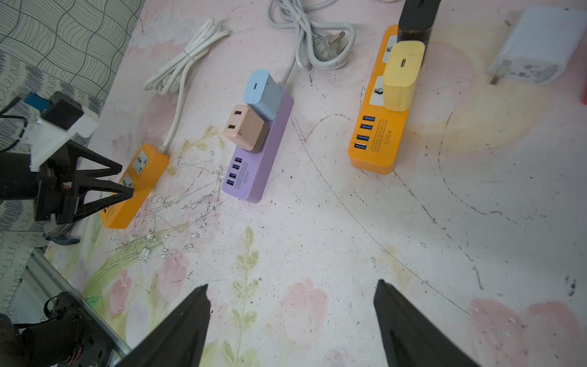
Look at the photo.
(1) to get to the yellow plug at <404, 63>, which way does the gripper go and how far on each axis
(A) 10.2 centimetres right; 9.3 centimetres up; 14.9 centimetres forward
(B) 10.2 centimetres left; 9.3 centimetres up; 14.9 centimetres forward
(C) 10.2 centimetres left; 9.3 centimetres down; 14.9 centimetres forward
(D) 10.2 centimetres right; 9.3 centimetres down; 14.9 centimetres forward
Solution: (A)
